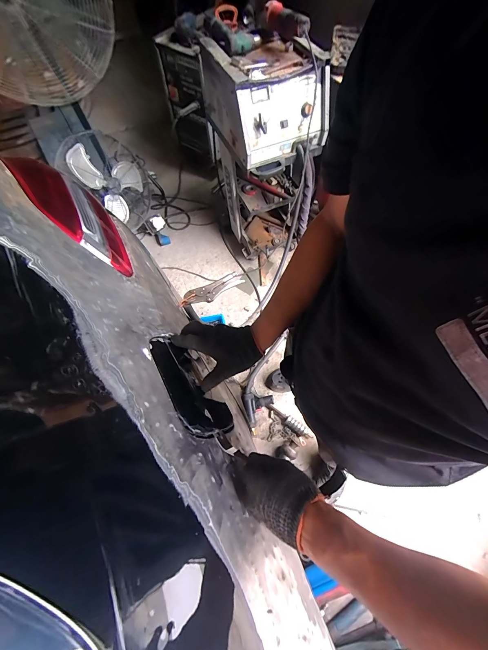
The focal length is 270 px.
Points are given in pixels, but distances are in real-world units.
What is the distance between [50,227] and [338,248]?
0.486 meters

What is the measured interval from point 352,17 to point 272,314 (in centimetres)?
180.4

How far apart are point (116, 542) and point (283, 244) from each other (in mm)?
1570

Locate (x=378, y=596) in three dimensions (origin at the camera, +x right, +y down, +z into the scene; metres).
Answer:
(0.125, 0.252, 0.250)

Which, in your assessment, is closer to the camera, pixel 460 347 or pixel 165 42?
pixel 460 347

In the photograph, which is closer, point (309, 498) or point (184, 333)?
point (309, 498)

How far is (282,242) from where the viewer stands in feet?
5.302

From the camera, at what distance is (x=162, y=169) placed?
225.5 centimetres

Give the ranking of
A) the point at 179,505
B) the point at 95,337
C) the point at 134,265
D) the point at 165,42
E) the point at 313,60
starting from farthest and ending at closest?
the point at 165,42
the point at 313,60
the point at 134,265
the point at 95,337
the point at 179,505

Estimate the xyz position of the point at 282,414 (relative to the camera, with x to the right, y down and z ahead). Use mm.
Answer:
(187, 436, 1307)

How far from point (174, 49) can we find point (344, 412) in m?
2.225

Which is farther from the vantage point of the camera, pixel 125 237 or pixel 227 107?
pixel 227 107

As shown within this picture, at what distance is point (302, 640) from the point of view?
13.04 inches

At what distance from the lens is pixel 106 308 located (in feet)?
1.426

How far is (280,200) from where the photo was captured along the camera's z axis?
138.5cm

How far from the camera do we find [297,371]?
0.390 meters

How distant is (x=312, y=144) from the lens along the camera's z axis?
114.6 centimetres

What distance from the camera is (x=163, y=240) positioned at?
181.5 centimetres

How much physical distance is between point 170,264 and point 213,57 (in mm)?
1025

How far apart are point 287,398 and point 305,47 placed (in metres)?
1.456

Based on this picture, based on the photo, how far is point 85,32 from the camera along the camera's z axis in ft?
4.508

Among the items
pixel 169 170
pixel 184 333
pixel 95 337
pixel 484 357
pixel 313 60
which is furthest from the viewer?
pixel 169 170

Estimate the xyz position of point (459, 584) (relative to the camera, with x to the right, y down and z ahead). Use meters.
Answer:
(0.190, 0.229, 0.237)
